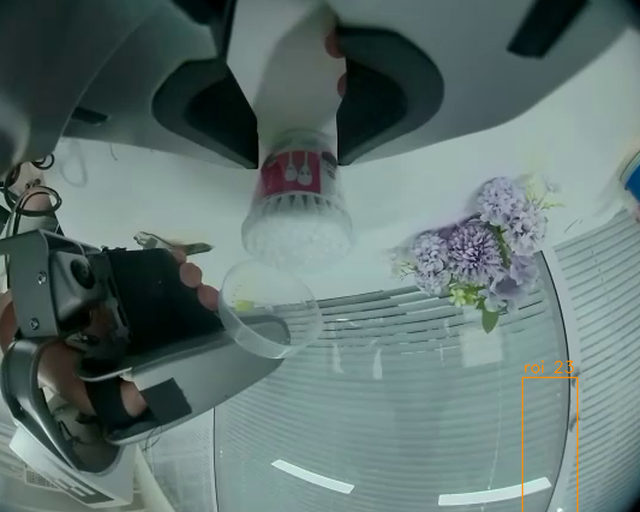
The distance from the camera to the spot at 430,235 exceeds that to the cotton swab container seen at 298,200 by 11.8 cm.
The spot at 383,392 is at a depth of 34.5 cm.
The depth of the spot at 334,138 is 10.7 cm.
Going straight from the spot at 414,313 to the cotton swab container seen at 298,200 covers 41.3 cm.
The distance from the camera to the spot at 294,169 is 7.9 cm.
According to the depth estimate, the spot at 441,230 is 19.8 cm from the camera.
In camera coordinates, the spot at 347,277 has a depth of 33.5 cm.
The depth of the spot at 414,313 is 38.3 cm.
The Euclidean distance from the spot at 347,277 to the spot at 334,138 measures 26.0 cm.
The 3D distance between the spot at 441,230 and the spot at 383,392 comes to 36.5 cm.
